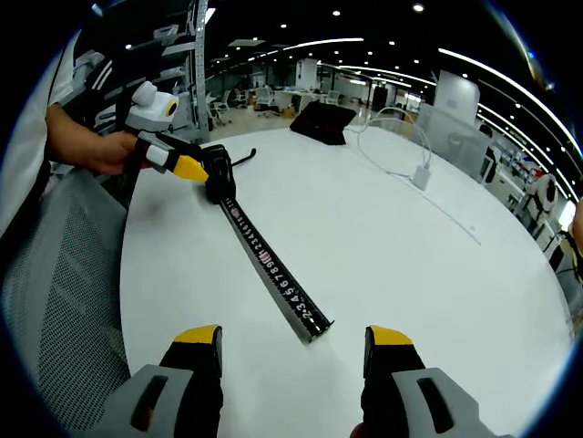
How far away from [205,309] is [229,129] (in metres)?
3.722

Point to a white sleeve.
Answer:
[59,78]

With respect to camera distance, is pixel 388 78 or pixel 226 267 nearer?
pixel 226 267

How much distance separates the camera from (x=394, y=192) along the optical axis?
35.7cm

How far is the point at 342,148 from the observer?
0.518m

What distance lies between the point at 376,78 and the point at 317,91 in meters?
1.936

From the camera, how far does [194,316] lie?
16.4cm

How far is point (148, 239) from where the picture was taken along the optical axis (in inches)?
9.15

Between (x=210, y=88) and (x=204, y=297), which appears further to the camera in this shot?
(x=210, y=88)

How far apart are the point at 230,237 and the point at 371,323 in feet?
0.650

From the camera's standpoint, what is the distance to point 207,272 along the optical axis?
0.204m

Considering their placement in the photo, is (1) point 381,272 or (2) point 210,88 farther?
(2) point 210,88

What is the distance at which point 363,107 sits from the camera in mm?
4399

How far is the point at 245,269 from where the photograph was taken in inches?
8.28

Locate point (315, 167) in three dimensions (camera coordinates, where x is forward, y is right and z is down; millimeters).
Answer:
(407, 47, -142)

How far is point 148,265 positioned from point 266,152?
37.8 cm

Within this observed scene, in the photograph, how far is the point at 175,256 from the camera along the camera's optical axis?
21.5 cm

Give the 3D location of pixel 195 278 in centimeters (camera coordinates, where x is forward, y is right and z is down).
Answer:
(19.6, -11.3, 5.3)
